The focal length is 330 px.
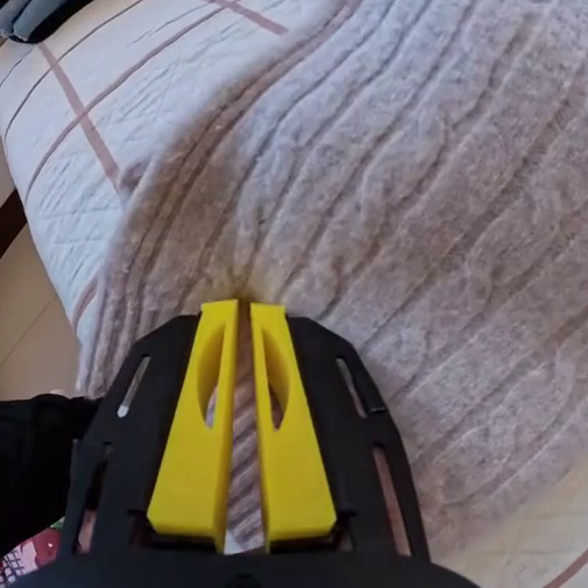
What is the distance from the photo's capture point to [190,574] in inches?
1.50

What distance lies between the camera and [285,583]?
3.9 centimetres

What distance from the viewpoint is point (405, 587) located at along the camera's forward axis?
40 millimetres

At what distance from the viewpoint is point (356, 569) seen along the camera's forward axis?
0.042 meters

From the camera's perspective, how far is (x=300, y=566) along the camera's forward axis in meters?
0.042

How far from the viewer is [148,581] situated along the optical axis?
3.6 cm
